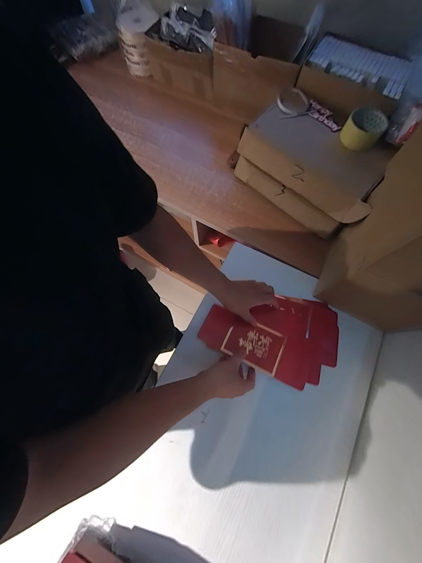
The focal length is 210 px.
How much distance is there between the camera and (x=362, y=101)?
0.493 m

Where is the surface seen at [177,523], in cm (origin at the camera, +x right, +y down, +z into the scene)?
(-5.9, 42.3, 37.2)

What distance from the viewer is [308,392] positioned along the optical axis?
1.444 ft

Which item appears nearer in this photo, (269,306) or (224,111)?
(269,306)

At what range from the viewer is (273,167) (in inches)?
20.22

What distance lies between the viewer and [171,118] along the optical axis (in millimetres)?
729

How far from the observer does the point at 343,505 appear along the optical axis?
36.7 cm

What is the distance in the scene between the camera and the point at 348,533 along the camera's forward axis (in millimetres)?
348

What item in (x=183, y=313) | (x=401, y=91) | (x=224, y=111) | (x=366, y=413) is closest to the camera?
(x=366, y=413)

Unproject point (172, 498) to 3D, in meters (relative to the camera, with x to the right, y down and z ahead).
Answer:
(-0.070, 0.393, 0.386)

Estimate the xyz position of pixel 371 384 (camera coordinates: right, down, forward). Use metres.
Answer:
(0.322, 0.207, 0.427)

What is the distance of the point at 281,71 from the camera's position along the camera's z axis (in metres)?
0.493

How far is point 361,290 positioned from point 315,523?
1.336 ft

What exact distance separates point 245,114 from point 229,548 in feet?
3.357

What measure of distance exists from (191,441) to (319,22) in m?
0.945

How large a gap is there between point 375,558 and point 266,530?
15.8 cm

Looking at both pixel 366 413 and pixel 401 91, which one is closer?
pixel 366 413

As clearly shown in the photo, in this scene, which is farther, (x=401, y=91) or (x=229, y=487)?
(x=401, y=91)

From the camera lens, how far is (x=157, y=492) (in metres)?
0.391

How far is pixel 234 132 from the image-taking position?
655 mm

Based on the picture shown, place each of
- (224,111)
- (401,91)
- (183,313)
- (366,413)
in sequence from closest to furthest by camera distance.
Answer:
(366,413) < (401,91) < (224,111) < (183,313)

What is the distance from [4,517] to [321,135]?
83.9 cm

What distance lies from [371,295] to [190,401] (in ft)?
1.217
